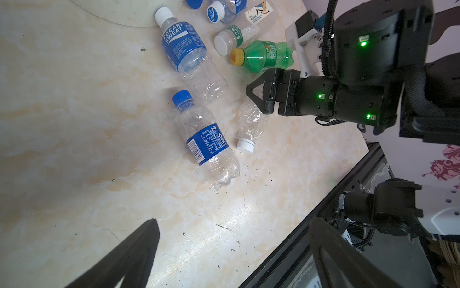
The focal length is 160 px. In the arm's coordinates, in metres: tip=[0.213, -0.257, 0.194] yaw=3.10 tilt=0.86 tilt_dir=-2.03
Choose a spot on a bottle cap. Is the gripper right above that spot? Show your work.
Bottle cap: pixel (245, 145)
Going straight down, the gripper lands at: (180, 205)
Error right in the picture ≈ 0.102 m
Error up in the picture ≈ 0.094 m
Picture right, in the arm's axes = (cos(yaw), sin(yaw)) = (cos(3.10), sin(3.10)) = (-0.999, 0.042)
Picture up, in the arm's axes = (-sin(yaw), cos(yaw)) = (-0.042, -0.999)
Move = error right * picture right + error up * picture up = 0.102 * (-0.999, 0.042) + 0.094 * (-0.042, -0.999) = (-0.106, -0.090) m
Goal = tip + move = (0.213, -0.257) + (-0.106, -0.090) = (0.107, -0.347) m
Distance to move = sqrt((-0.106)^2 + (-0.090)^2) = 0.139 m
Lined up (within 0.02 m)? 0.139 >= 0.02, so no
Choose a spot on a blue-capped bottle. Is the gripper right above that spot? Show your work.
Blue-capped bottle: pixel (214, 156)
Going straight down, the gripper lands at: (180, 205)
Error right in the picture ≈ 0.033 m
Error up in the picture ≈ 0.064 m
Picture right, in the arm's axes = (cos(yaw), sin(yaw)) = (cos(3.10), sin(3.10)) = (-0.999, 0.042)
Picture up, in the arm's axes = (-sin(yaw), cos(yaw)) = (-0.042, -0.999)
Move = error right * picture right + error up * picture up = 0.033 * (-0.999, 0.042) + 0.064 * (-0.042, -0.999) = (-0.036, -0.063) m
Goal = tip + move = (0.213, -0.257) + (-0.036, -0.063) = (0.177, -0.320) m
Distance to move = sqrt((-0.036)^2 + (-0.063)^2) = 0.073 m
Lined up (within 0.02 m)? 0.073 >= 0.02, so no
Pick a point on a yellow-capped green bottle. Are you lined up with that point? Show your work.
Yellow-capped green bottle: pixel (266, 54)
Going straight down, the gripper lands at: (180, 205)
Error right in the picture ≈ 0.138 m
Error up in the picture ≈ 0.271 m
Picture right, in the arm's axes = (cos(yaw), sin(yaw)) = (cos(3.10), sin(3.10)) = (-0.999, 0.042)
Picture up, in the arm's axes = (-sin(yaw), cos(yaw)) = (-0.042, -0.999)
Move = error right * picture right + error up * picture up = 0.138 * (-0.999, 0.042) + 0.271 * (-0.042, -0.999) = (-0.149, -0.265) m
Goal = tip + move = (0.213, -0.257) + (-0.149, -0.265) = (0.064, -0.522) m
Distance to move = sqrt((-0.149)^2 + (-0.265)^2) = 0.304 m
Lined up (within 0.02 m)? 0.304 >= 0.02, so no
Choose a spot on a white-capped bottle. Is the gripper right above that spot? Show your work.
White-capped bottle: pixel (254, 20)
Going straight down, the gripper lands at: (180, 205)
Error right in the picture ≈ 0.111 m
Error up in the picture ≈ 0.339 m
Picture right, in the arm's axes = (cos(yaw), sin(yaw)) = (cos(3.10), sin(3.10)) = (-0.999, 0.042)
Picture up, in the arm's axes = (-sin(yaw), cos(yaw)) = (-0.042, -0.999)
Move = error right * picture right + error up * picture up = 0.111 * (-0.999, 0.042) + 0.339 * (-0.042, -0.999) = (-0.125, -0.334) m
Goal = tip + move = (0.213, -0.257) + (-0.125, -0.334) = (0.088, -0.591) m
Distance to move = sqrt((-0.125)^2 + (-0.334)^2) = 0.357 m
Lined up (within 0.02 m)? 0.357 >= 0.02, so no
